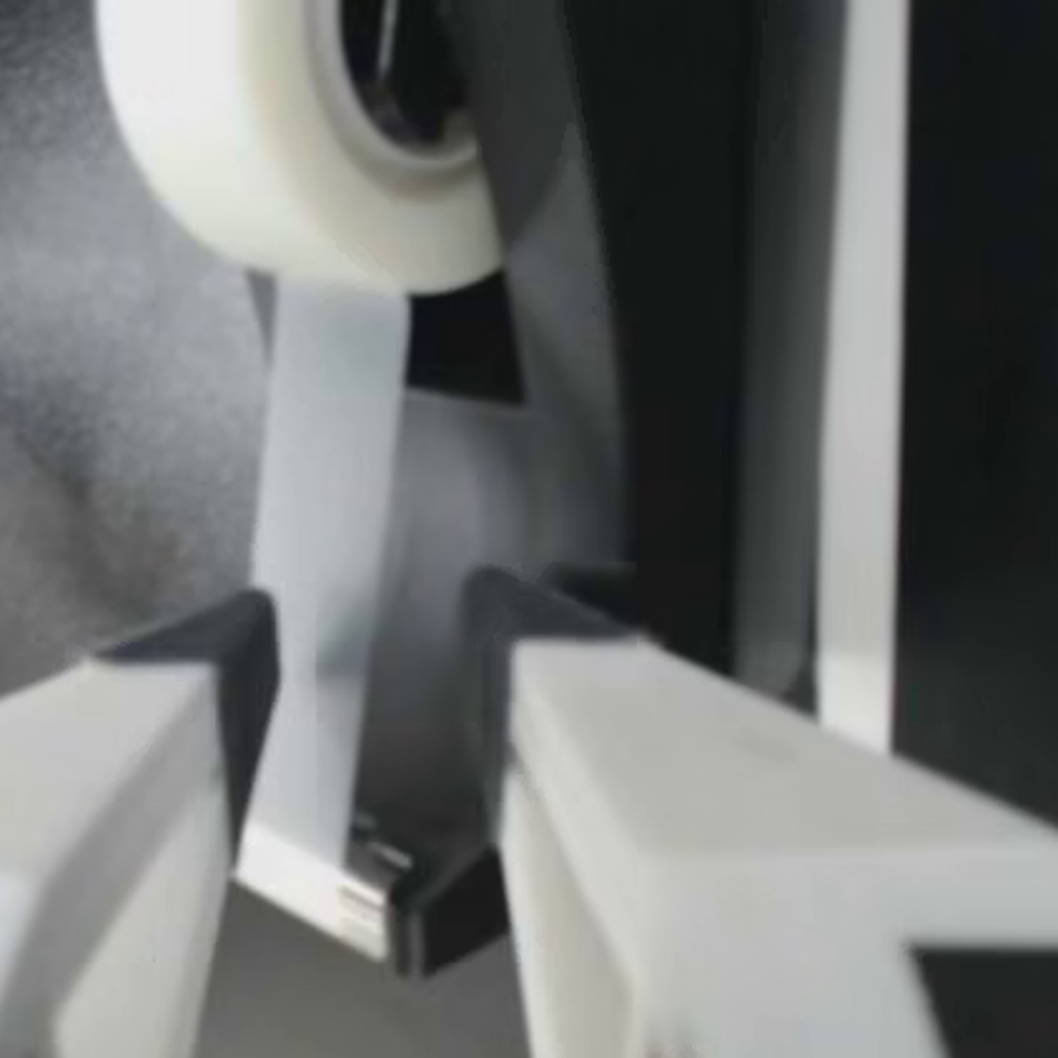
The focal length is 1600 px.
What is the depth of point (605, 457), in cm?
15.0
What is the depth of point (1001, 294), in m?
0.15
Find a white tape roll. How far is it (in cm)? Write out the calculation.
Pixel: (264, 124)
Endpoints: (129, 147), (477, 147)
Apparent span = 477 - 129 = 348 px
Physical span ~ 3.3 cm
Distance from the camera = focal length * physical span / apparent span = 1600 * 3.3 / 348 = 15.2 cm
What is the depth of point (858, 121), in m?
0.16
